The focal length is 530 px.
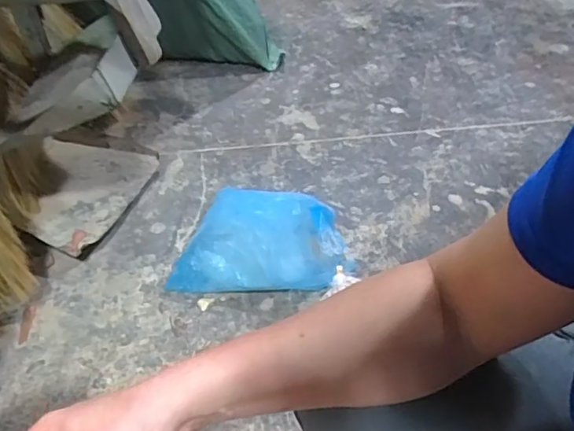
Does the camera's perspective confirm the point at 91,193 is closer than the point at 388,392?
No

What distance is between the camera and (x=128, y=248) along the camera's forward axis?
0.940m

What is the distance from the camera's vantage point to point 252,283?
81.6 centimetres

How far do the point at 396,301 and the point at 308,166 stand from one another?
0.714 meters

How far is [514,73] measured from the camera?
1210 millimetres

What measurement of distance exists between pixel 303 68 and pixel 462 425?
1.054 metres

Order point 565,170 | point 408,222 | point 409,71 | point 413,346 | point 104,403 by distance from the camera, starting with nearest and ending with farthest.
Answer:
1. point 565,170
2. point 104,403
3. point 413,346
4. point 408,222
5. point 409,71

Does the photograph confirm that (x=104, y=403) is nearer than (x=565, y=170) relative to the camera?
No

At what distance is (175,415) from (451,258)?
207 millimetres

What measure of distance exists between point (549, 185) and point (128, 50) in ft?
1.931

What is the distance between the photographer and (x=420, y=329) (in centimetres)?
36.0

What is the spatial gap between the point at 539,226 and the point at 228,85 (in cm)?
106.7

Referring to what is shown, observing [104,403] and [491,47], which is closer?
[104,403]

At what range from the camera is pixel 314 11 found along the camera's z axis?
1.516 metres

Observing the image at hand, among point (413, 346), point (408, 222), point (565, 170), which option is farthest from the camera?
point (408, 222)

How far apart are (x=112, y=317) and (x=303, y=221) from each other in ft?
1.116

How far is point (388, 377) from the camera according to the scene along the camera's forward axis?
35.9 centimetres

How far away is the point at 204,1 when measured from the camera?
112.2 centimetres

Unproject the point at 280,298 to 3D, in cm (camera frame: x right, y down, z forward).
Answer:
(-1.1, 13.1, 84.3)

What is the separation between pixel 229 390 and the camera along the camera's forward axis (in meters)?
0.341

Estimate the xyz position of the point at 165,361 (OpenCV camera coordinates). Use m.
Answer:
(-0.180, 0.216, 0.786)

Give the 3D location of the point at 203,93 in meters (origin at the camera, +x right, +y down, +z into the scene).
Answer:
(-0.199, -0.289, 1.265)

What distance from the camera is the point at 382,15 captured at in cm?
144.6
